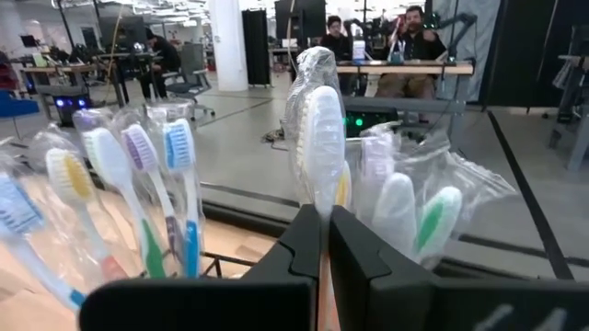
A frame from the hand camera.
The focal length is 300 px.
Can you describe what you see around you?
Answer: A black gripper is in front of me, with a toothbrush in clear plastic wrapping upright at its fingertips. More wrapped toothbrushes in various colours stand to the left and right. Behind them is a large room with a grey floor, desks, equipment and a few people.
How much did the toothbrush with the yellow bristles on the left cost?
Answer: I can't tell its price from this photo.
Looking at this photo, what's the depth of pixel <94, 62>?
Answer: 441 cm
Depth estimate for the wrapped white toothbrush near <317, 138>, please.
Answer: 10 cm
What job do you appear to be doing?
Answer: Handling wrapped toothbrushes
